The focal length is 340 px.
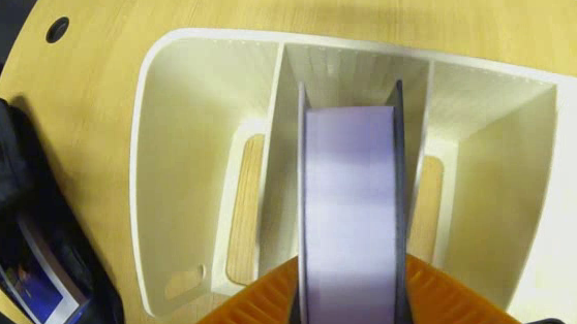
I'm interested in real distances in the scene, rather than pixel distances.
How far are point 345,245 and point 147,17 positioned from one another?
0.437 m

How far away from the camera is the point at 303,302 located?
10.6 centimetres

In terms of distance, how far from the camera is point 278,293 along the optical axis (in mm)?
115

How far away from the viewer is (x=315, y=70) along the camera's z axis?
0.620 ft

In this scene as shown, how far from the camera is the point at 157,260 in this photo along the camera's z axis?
24.0cm

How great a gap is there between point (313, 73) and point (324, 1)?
0.698 feet

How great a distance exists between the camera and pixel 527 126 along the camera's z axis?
166 mm

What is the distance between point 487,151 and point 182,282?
34.0 cm

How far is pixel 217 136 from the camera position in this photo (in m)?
0.310

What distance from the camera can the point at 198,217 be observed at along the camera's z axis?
0.300 m

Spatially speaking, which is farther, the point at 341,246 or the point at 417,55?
the point at 417,55

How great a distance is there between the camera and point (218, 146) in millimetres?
317

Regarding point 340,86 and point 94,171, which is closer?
point 340,86

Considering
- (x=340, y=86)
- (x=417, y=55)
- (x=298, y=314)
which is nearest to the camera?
(x=298, y=314)

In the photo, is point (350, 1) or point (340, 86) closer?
point (340, 86)

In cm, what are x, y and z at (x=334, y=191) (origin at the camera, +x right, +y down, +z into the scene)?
(1.6, 1.2, 11.5)

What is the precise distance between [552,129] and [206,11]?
398 mm

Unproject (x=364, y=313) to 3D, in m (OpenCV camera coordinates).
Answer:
(0.024, 0.062, 0.104)

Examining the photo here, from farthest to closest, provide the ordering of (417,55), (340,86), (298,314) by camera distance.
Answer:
(340,86), (417,55), (298,314)

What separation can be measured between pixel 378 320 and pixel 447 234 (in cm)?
22.6

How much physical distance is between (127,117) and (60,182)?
163mm

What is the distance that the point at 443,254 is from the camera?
11.46 inches

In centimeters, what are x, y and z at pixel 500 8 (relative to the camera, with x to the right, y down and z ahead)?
(25.3, -20.7, 29.6)
